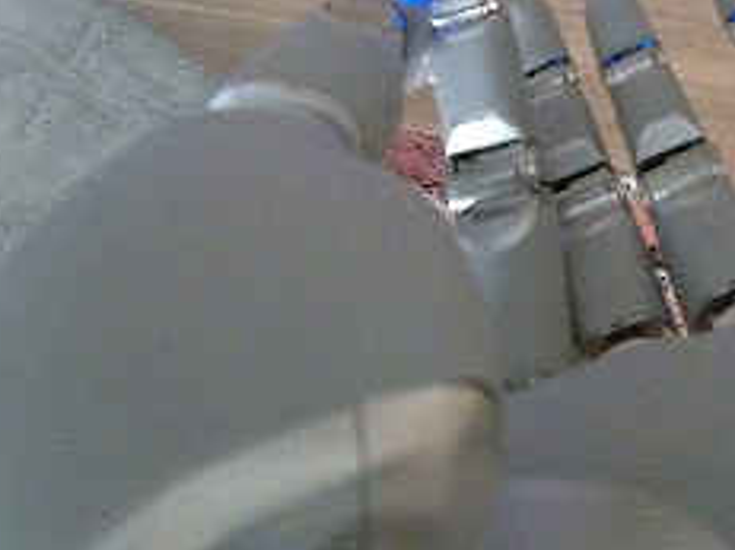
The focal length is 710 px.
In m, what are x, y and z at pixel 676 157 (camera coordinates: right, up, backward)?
(0.057, 0.020, -0.121)

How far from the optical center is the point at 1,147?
0.81 metres

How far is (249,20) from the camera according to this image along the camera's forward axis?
2.238ft

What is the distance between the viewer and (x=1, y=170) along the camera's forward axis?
2.683 feet

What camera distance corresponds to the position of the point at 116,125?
0.88m

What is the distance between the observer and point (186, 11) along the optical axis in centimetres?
74.5

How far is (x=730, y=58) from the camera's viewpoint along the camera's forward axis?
34.9cm

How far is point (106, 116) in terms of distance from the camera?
2.842 feet

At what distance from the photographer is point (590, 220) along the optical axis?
12.2cm

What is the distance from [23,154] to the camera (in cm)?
82.6
